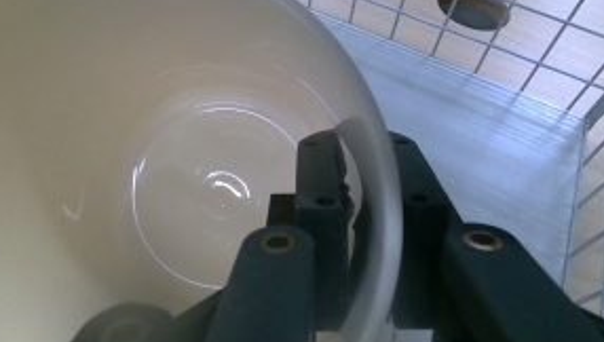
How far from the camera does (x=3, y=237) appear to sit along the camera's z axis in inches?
5.22

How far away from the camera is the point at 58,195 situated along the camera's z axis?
159mm

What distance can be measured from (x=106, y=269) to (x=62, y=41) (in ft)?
0.27

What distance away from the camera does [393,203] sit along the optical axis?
7.9 cm

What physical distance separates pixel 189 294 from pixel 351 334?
0.335 ft

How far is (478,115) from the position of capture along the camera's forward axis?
0.23 metres

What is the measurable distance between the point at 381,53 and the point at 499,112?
0.226ft

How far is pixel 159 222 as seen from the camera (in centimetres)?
17.3

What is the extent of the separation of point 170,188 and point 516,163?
0.504ft

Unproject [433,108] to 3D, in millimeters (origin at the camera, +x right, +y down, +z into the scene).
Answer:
(66, -31, 226)

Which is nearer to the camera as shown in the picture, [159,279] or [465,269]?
[465,269]

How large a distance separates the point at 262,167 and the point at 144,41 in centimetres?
5.9

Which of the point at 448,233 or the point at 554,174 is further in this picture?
the point at 554,174

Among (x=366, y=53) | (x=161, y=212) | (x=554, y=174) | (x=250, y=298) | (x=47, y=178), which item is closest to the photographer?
(x=250, y=298)

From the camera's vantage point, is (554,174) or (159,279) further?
(554,174)

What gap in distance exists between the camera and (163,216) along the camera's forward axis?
0.568ft

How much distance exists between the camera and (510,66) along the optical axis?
0.26 metres

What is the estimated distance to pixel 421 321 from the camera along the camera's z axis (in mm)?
81

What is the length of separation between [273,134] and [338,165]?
7.7 cm

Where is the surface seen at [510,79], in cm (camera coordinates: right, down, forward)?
(11.8, -5.2, 25.4)

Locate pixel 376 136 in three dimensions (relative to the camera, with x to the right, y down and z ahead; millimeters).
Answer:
(14, -7, 84)

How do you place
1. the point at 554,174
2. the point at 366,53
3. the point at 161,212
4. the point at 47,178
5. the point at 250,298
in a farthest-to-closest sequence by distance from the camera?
the point at 366,53 > the point at 554,174 > the point at 161,212 > the point at 47,178 > the point at 250,298

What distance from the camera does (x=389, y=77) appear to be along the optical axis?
23.6 cm
